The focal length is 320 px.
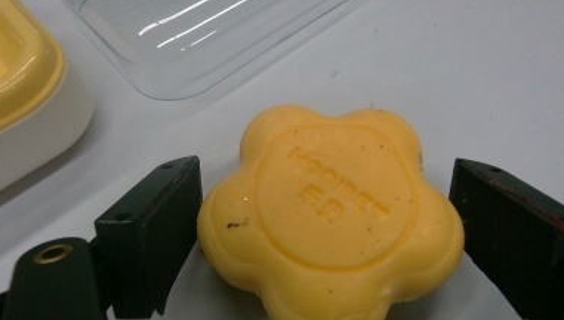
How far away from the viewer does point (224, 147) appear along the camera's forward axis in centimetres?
12.2

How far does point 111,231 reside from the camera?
0.062 meters

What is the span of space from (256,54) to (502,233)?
11.7 cm

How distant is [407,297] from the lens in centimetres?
7.1

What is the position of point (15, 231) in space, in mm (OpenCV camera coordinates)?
(-87, 23, 108)

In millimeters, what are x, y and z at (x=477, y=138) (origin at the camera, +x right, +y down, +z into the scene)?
(76, -8, 122)

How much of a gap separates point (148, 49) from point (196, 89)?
1.37 inches

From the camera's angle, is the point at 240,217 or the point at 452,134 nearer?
the point at 240,217

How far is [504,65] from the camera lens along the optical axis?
0.140 meters

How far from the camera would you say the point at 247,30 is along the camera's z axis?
15.4 cm

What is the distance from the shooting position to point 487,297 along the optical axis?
9.4 cm

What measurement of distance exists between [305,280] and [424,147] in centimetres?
7.9

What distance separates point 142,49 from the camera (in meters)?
0.149

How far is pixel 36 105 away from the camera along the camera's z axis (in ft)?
0.315

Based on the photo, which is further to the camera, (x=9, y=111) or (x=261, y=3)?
(x=261, y=3)

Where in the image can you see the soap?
(330, 217)

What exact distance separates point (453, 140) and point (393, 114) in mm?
49

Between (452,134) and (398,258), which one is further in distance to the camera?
(452,134)
